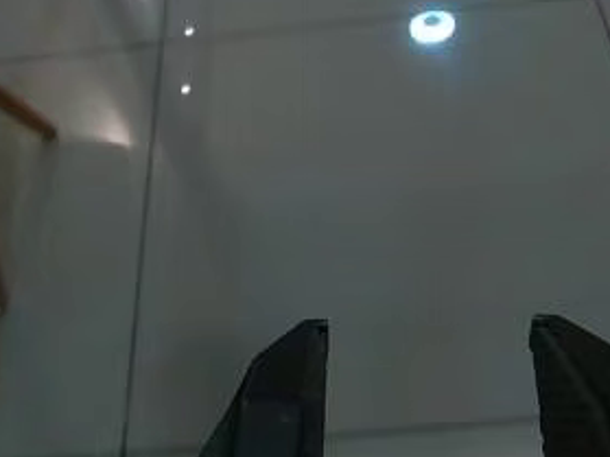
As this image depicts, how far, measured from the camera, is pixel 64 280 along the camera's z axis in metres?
0.96

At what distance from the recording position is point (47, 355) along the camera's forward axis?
907 millimetres

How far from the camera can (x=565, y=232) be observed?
908 mm

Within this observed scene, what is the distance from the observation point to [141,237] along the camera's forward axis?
98.1 cm

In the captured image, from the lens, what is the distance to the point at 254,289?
0.92 m

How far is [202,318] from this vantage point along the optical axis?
0.91 m

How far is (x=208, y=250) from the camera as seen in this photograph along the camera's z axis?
3.142 ft

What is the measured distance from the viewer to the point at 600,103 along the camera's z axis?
100.6 cm
